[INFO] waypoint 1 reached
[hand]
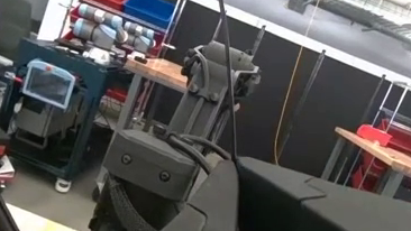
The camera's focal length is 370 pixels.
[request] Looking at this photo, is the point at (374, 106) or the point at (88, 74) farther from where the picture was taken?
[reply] The point at (374, 106) lies farther out.
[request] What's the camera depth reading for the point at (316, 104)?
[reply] Approximately 4.41 m.
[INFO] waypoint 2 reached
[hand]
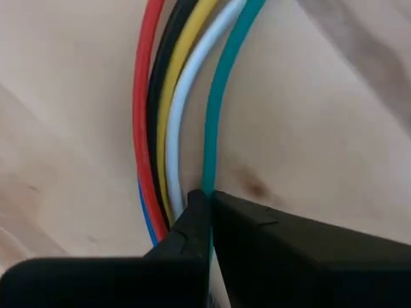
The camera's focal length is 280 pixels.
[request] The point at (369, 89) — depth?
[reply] The depth is 0.09 m.
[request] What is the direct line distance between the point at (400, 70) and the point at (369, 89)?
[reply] Just about 0.01 m.
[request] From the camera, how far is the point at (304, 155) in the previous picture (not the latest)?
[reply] Estimated at 4.42 m.
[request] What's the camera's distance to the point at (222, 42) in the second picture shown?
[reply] About 0.09 m from the camera.
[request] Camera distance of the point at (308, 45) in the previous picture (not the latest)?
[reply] Close to 4.43 m.
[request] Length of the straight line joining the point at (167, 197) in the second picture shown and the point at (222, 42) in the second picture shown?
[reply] 0.06 m
